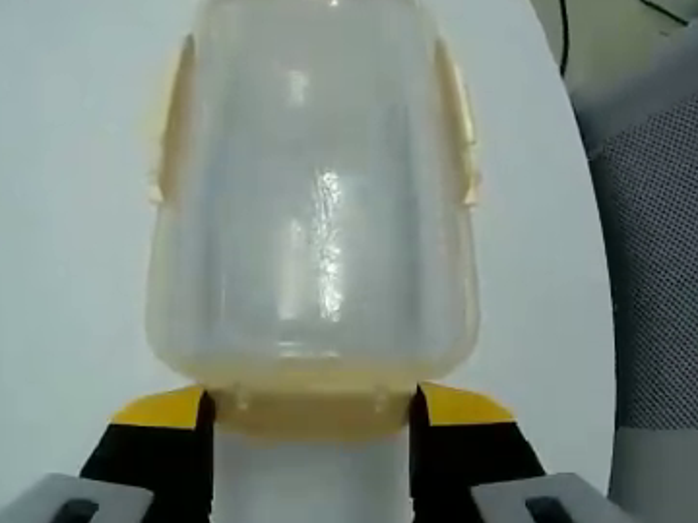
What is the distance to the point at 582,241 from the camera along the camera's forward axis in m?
0.234

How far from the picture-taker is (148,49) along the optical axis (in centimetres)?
22.5

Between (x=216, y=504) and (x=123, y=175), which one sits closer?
(x=216, y=504)

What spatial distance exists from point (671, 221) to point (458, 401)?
0.234 meters

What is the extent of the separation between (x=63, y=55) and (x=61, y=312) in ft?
0.611

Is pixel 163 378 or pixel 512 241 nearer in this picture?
pixel 163 378

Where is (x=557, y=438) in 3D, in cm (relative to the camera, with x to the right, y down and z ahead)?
(12.2, 10.9, 20.5)

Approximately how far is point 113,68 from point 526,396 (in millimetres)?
327

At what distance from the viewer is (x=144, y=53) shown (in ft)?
0.734

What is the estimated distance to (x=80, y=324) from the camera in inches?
7.32

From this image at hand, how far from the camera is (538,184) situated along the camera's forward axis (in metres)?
0.238

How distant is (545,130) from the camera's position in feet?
0.817

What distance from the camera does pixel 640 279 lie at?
0.242 metres

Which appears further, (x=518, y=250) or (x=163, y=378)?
(x=518, y=250)

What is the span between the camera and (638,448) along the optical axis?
0.216 meters

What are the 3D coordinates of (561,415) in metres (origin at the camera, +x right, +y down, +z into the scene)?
(0.124, 0.095, 0.208)

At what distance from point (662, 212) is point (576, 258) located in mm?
82

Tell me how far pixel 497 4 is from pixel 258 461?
36.2 cm

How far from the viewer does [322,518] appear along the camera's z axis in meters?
0.182

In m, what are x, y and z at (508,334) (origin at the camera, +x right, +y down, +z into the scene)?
(0.088, 0.043, 0.215)

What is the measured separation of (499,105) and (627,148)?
108mm
